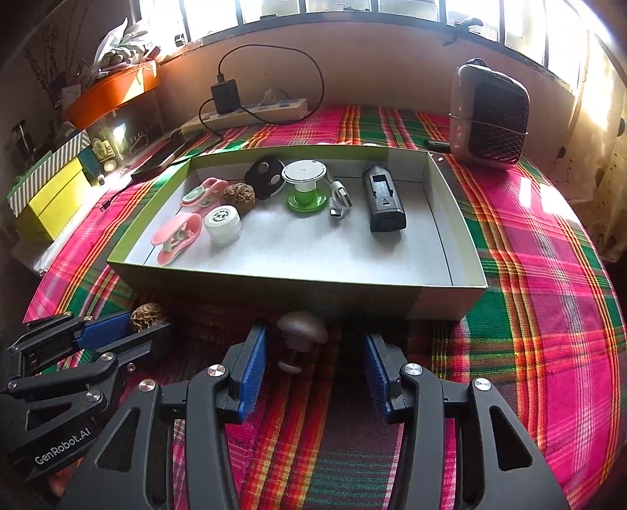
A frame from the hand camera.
- farther of the spot at column 343, row 108 and the spot at column 231, row 398: The spot at column 343, row 108.
- the spot at column 205, row 358 distance to camera: 12.1 centimeters.
- the spot at column 306, row 425 z-depth: 9.6 centimeters.
- shallower of the spot at column 163, row 99 and the spot at column 117, row 252: The spot at column 117, row 252.
- estimated depth of the spot at column 395, row 372: 7.5 centimeters.
- distance between the spot at column 343, row 108 and the spot at column 117, row 252: 44.7 centimeters.
- range the spot at column 163, row 99 to the spot at column 395, row 372: 69.8 centimeters.
